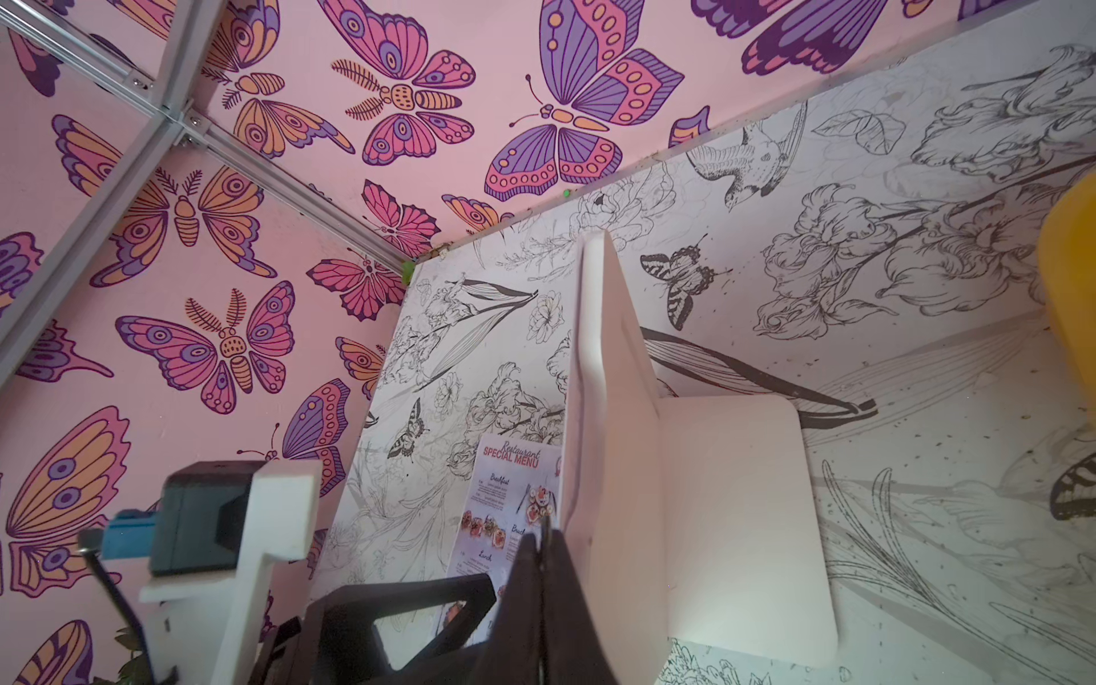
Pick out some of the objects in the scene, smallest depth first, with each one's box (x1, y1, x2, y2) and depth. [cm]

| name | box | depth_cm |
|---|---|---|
| white plastic stand | [140, 460, 321, 685] | 12.8 |
| restaurant menu | [436, 434, 562, 644] | 40.0 |

